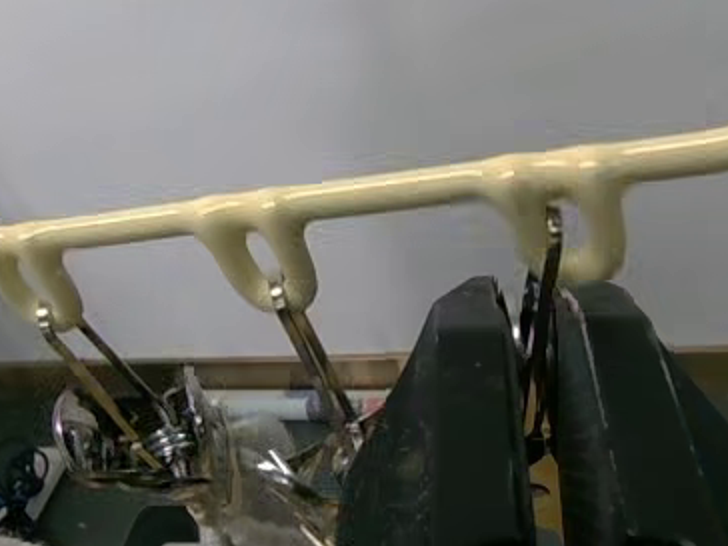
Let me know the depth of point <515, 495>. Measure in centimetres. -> 6.4 cm
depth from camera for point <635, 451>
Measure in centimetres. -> 6.6 cm
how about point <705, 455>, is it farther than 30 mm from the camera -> Yes
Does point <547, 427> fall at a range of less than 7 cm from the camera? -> No
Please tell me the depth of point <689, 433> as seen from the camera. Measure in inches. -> 2.7 in
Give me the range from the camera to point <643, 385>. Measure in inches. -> 2.9 in
